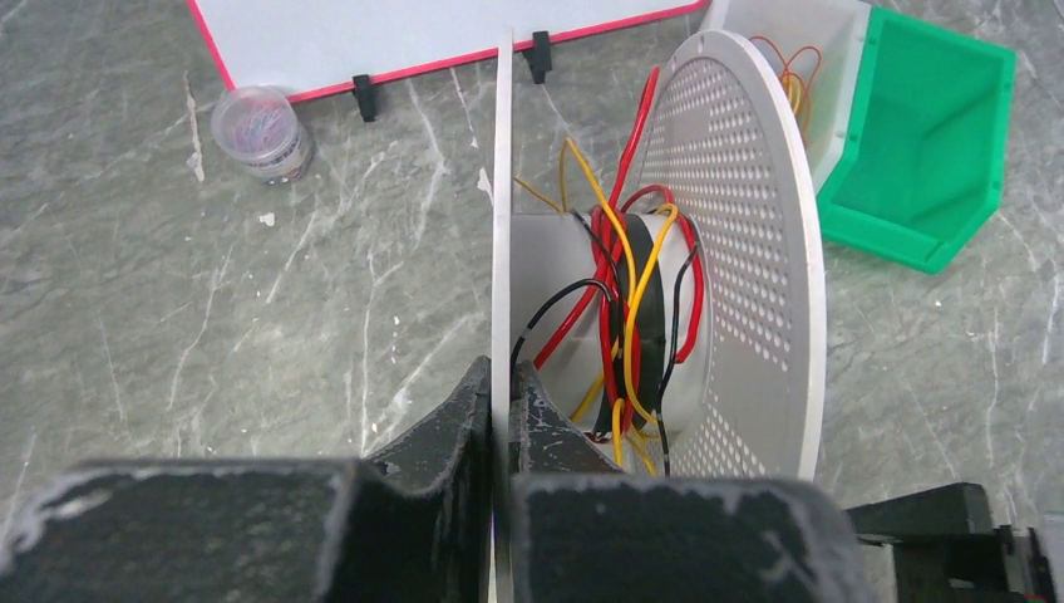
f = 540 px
> To reach the green box at 910,194, which is stationary, would the white perforated spool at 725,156 move closer to the camera or farther from the camera?
farther
> To get the green box at 910,194 over to the white perforated spool, would it have to go right or left in the image?
left
> Does the green box at 910,194 span more than 10 inches in width?
No.
